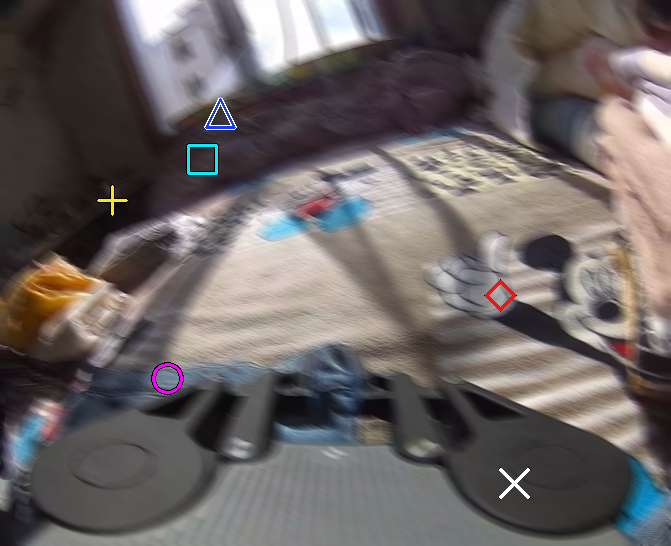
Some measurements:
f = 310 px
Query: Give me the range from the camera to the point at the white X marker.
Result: 4.2 cm
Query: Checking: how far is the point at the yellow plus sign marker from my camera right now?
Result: 136.6 cm
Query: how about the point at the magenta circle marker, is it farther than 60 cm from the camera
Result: no
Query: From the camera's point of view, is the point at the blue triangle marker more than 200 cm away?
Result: no
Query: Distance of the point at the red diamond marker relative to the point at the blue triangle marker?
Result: 161.9 cm
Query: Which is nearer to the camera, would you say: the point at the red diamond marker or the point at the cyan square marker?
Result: the point at the red diamond marker
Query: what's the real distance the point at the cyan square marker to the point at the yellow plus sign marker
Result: 64.0 cm
